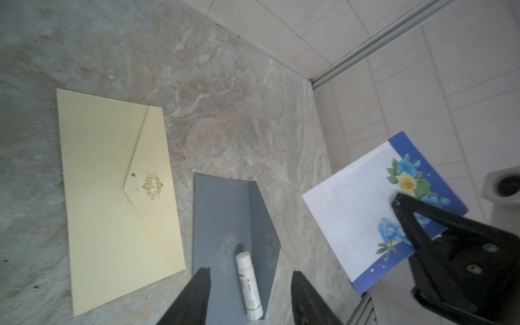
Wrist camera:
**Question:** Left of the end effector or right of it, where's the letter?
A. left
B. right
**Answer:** B. right

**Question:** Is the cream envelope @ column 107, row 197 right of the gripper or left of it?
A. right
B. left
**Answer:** B. left

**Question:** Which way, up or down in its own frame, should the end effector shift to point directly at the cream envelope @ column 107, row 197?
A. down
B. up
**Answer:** A. down

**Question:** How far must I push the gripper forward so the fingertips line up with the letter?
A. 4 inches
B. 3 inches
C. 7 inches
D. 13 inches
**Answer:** B. 3 inches

